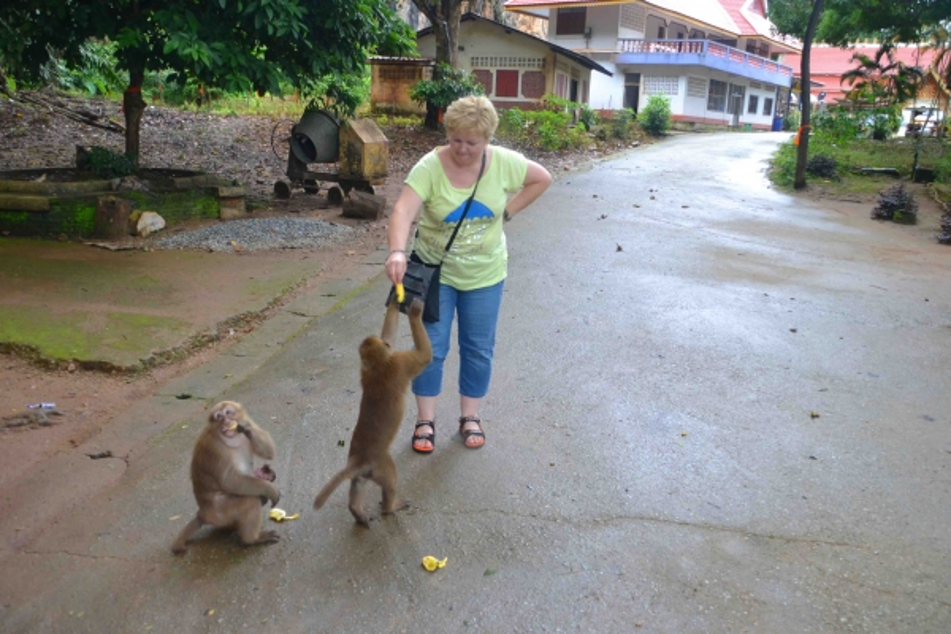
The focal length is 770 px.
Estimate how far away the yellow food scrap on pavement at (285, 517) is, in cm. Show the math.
Edges: (269, 510), (297, 518)
True size ≈ 13.6 cm
Apparent size = √((297 − 269)² + (518 − 510)²) = 29 px
Distance = focal length × true size / apparent size = 770 × 13.6 / 29 = 361.1 cm
